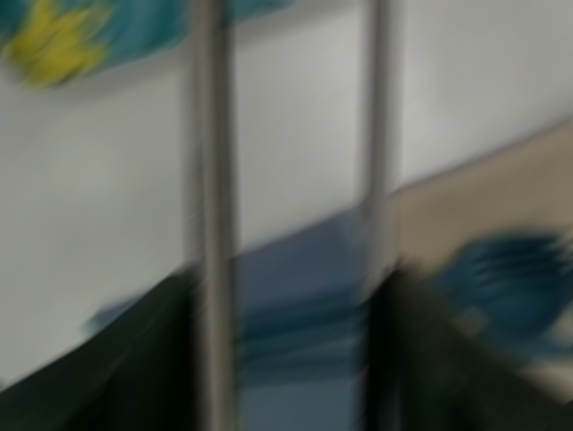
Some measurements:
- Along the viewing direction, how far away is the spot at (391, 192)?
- Around 33.9 centimetres.
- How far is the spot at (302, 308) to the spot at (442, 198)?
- Around 7.3 centimetres.
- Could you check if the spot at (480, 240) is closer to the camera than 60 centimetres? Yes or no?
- Yes.
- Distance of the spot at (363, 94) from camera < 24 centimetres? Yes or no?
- No.
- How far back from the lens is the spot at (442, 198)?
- Around 33.7 centimetres.
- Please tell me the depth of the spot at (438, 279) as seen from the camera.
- Around 33.5 centimetres.
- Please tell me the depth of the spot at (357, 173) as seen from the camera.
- Around 35.8 centimetres.
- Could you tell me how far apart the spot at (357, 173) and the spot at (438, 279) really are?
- Around 5.8 centimetres.
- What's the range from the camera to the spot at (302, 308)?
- Around 34.8 centimetres.
